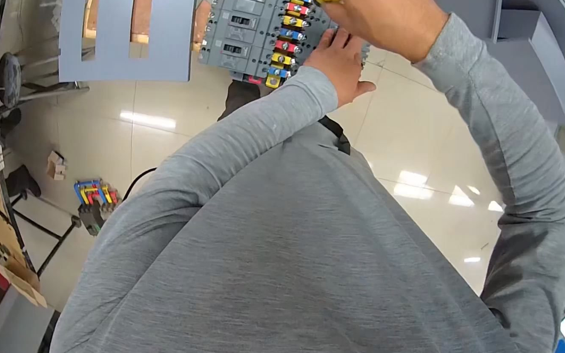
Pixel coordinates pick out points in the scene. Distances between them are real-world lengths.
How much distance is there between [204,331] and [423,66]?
24.1cm

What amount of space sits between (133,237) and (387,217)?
231 millimetres

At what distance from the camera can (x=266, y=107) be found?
32.6 centimetres

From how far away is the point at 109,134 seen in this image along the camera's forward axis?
1229mm

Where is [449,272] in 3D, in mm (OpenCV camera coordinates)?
(154, 93, 198)

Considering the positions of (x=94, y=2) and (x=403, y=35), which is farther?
(x=94, y=2)

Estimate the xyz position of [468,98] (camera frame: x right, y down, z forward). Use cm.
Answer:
(14.4, -5.8, 15.9)

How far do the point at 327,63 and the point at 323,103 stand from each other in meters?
0.06

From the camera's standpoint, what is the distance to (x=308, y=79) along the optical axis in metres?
0.34

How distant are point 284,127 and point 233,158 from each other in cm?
7.9

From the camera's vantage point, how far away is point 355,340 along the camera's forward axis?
145mm

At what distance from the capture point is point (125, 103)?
45.32 inches

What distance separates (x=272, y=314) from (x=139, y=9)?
61.9 cm

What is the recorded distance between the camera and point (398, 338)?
0.14m

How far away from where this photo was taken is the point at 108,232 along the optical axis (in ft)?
0.67

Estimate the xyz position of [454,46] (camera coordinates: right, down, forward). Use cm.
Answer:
(12.7, -9.4, 14.6)

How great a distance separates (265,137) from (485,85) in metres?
0.25

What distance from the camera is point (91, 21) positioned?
16.64 inches

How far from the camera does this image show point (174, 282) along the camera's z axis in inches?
6.35
